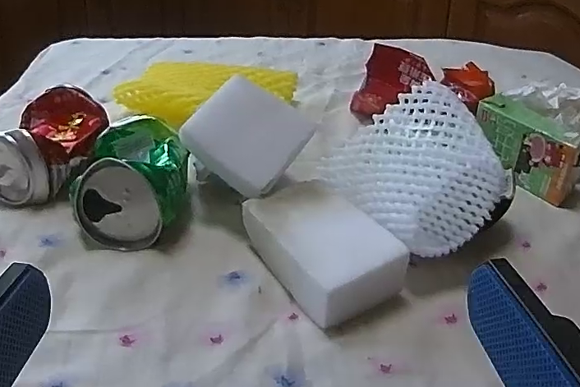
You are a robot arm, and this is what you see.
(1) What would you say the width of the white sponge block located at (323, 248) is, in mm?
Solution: 54 millimeters
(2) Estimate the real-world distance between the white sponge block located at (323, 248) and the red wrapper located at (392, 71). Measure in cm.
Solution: 20.2 centimeters
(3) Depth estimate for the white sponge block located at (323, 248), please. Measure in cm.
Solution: 22.9 centimeters
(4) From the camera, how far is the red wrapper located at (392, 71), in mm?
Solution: 389 millimeters
